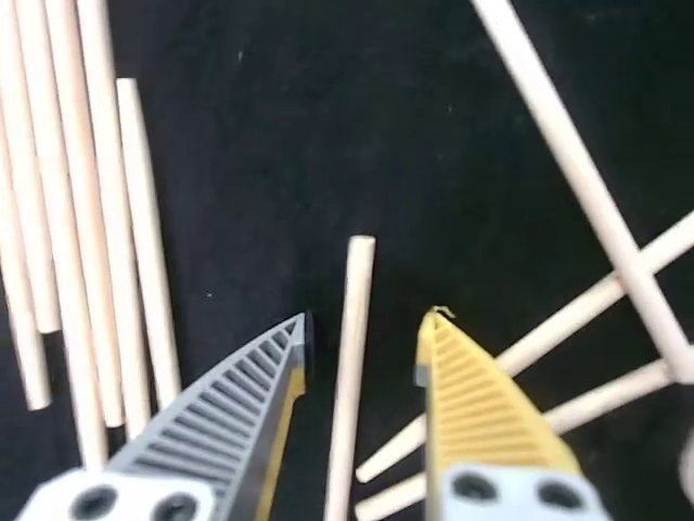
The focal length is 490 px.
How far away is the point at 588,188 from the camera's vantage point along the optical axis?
110 mm

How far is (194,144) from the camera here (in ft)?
0.417

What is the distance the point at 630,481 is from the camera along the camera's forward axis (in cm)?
12.8

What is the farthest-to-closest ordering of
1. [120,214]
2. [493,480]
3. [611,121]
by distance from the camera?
[120,214] > [611,121] > [493,480]

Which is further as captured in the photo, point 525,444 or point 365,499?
point 365,499

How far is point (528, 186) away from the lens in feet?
0.392

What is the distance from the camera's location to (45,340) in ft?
0.514

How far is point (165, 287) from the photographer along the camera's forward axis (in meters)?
0.142

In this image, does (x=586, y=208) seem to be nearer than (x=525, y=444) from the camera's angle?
No

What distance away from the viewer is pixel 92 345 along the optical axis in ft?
0.498

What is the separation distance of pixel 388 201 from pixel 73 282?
0.095 m

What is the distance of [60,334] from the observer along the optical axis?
0.154 m

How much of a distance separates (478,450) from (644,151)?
7.5cm

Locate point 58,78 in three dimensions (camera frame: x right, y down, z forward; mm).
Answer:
(-73, -46, 130)

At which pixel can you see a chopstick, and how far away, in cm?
[354, 358], 13.5 cm

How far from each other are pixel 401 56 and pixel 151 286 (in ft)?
0.298

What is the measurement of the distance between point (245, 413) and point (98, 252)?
74 millimetres

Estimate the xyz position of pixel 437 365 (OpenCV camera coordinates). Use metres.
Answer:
(0.022, 0.024, 0.106)
